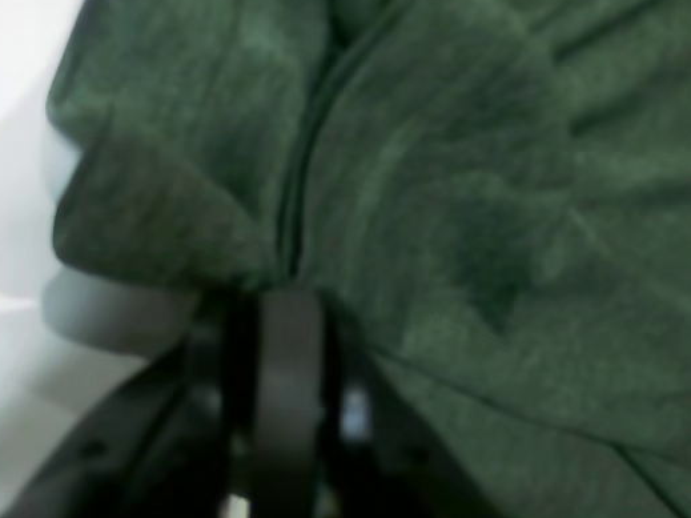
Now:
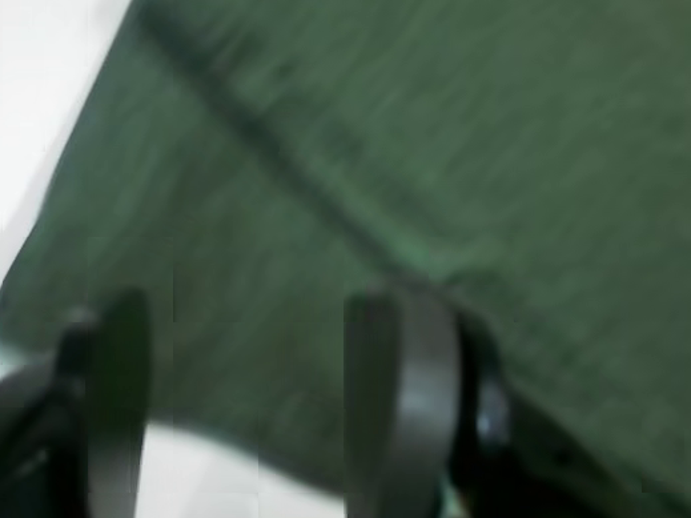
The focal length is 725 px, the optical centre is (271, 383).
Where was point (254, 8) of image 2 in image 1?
out of view
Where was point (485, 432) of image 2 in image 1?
on the gripper
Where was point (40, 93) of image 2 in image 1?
out of view
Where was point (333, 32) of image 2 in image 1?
out of view
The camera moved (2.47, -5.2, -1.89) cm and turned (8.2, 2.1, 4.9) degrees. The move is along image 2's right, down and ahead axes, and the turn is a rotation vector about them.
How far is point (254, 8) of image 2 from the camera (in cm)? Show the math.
Match in image 1: out of view, so can't triangulate
Depth by eye ≈ 20.4 cm
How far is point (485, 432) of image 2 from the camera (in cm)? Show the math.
Match in image 1: it moves with the camera, so can't triangulate
Depth by eye ≈ 8.8 cm
